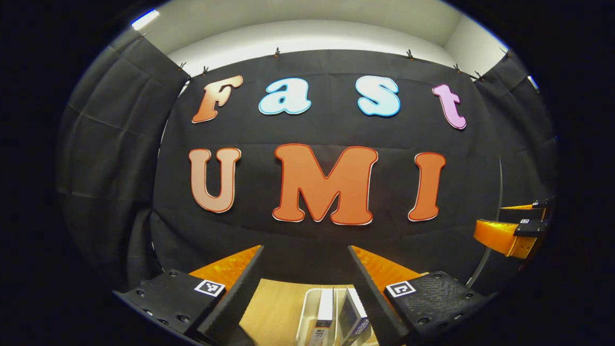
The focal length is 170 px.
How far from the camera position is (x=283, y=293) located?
546mm

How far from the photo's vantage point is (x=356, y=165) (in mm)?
591

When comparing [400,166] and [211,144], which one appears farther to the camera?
[211,144]

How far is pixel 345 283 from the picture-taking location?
1.935ft

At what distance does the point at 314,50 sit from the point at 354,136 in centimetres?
61.2

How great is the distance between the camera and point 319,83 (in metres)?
0.647

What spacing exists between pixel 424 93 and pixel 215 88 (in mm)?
1119

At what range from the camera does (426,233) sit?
0.540m

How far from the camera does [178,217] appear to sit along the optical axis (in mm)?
711

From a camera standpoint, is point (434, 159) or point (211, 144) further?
point (211, 144)

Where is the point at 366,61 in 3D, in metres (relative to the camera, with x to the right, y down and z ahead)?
(0.299, -0.632, 0.637)

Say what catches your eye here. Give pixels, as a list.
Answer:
- light wooden tabletop (277, 310)
- white-spined book (324, 315)
- darker cover (354, 320)

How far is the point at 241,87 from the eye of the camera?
2.350 feet

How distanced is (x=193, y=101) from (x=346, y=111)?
887mm

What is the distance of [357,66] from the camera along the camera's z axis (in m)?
0.637

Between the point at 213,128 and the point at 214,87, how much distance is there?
34.2 centimetres

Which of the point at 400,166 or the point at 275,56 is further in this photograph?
the point at 275,56

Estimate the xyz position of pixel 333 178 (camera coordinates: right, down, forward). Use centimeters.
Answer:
(9.2, 2.1, 60.0)
